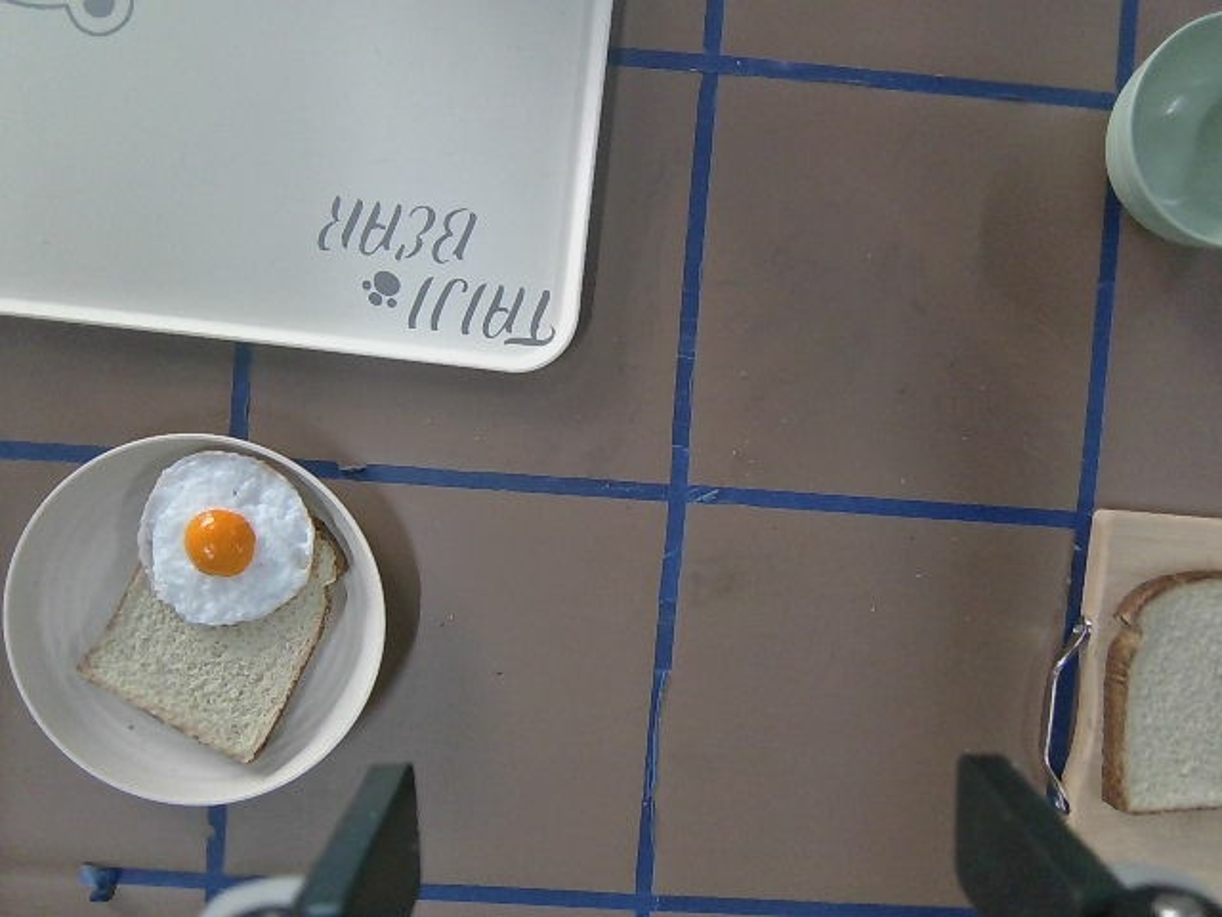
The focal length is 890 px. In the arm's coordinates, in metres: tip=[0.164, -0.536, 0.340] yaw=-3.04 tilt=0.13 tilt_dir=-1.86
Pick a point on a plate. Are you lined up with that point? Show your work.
Plate: pixel (73, 558)
Going straight down, the gripper lands at: (610, 565)
Error right in the picture ≈ -0.289 m
Error up in the picture ≈ 0.014 m
Picture right, in the arm's axes = (cos(yaw), sin(yaw)) = (cos(-3.04), sin(-3.04)) = (-0.995, -0.101)
Picture up, in the arm's axes = (-sin(yaw), cos(yaw)) = (0.101, -0.995)
Move = error right * picture right + error up * picture up = -0.289 * (-0.995, -0.101) + 0.014 * (0.101, -0.995) = (0.289, 0.015) m
Target = tip + move = (0.164, -0.536) + (0.289, 0.015) = (0.453, -0.521) m
Length of the move = sqrt(0.289^2 + 0.015^2) = 0.289 m
Lined up (within 0.02 m)? 0.289 >= 0.02, so no
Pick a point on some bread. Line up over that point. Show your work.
Bread: pixel (1165, 654)
Going straight down, the gripper lands at: (610, 565)
Error right in the picture ≈ 0.306 m
Error up in the picture ≈ -0.056 m
Picture right, in the arm's axes = (cos(yaw), sin(yaw)) = (cos(-3.04), sin(-3.04)) = (-0.995, -0.101)
Picture up, in the arm's axes = (-sin(yaw), cos(yaw)) = (0.101, -0.995)
Move = error right * picture right + error up * picture up = 0.306 * (-0.995, -0.101) + (-0.056) * (0.101, -0.995) = (-0.310, 0.025) m
Target = tip + move = (0.164, -0.536) + (-0.310, 0.025) = (-0.146, -0.511) m
Length of the move = sqrt((-0.310)^2 + 0.025^2) = 0.311 m
Lined up before the move (within 0.02 m)? 0.311 >= 0.02, so no
